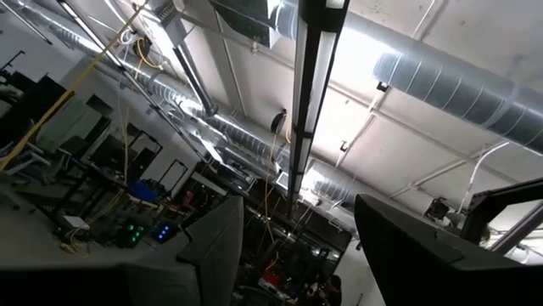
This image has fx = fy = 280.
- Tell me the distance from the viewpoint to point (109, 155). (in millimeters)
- Approximately 4220 mm.
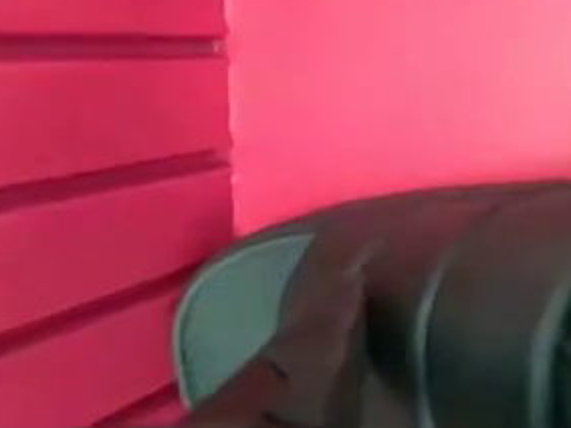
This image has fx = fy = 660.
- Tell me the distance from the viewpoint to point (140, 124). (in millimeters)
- Approximately 161 mm.
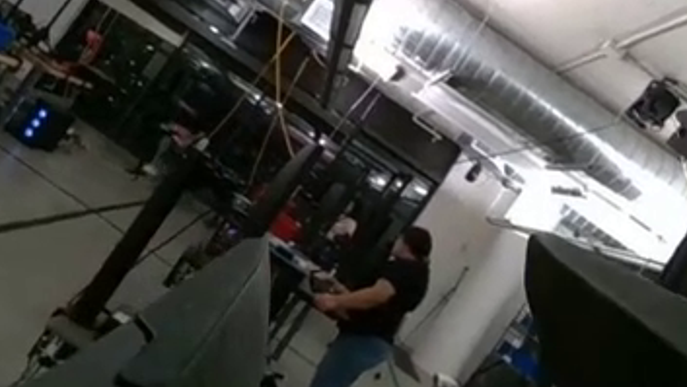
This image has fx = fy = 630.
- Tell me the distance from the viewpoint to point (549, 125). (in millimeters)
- Approximately 4708 mm.
